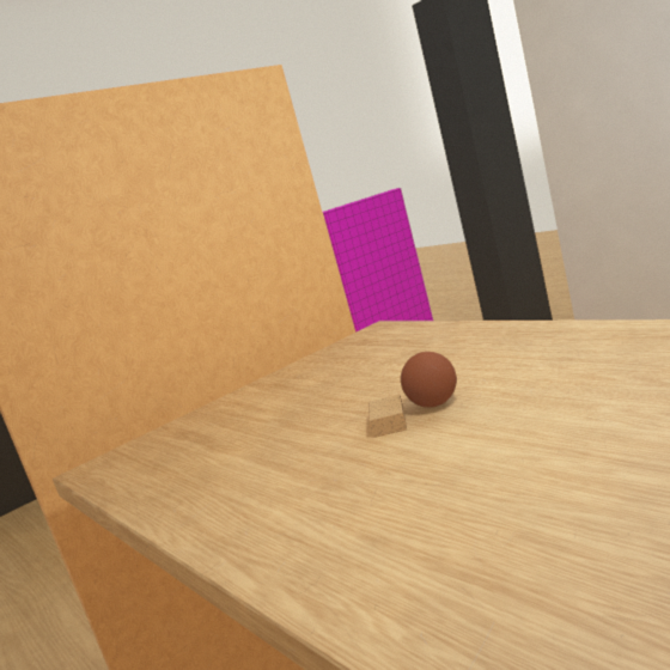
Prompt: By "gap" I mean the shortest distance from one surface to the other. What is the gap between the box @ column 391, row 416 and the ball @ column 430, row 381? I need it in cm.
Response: 0.6 cm

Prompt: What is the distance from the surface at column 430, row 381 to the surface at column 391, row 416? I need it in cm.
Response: 6.1 cm

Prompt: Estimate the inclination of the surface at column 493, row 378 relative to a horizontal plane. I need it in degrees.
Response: 0°

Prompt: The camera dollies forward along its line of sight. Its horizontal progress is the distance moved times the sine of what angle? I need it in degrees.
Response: 77°

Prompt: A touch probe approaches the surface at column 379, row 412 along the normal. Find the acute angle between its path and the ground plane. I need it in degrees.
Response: 88°

